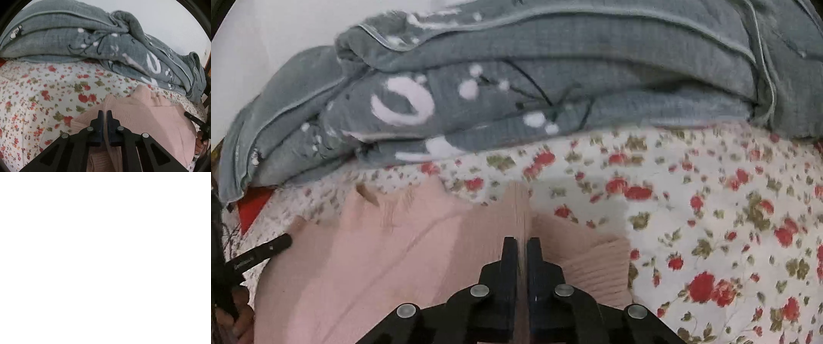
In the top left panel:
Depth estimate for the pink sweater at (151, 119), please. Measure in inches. Roughly 6.2 inches from the viewpoint.
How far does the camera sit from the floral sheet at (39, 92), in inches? I'd say 5.5 inches.
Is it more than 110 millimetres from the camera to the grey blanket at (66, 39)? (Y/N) Y
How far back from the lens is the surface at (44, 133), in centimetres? Its depth is about 8.9 centimetres.
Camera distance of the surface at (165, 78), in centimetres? Roughly 27.3 centimetres from the viewpoint.
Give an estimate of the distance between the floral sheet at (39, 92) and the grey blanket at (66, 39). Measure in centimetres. ~15.5 centimetres
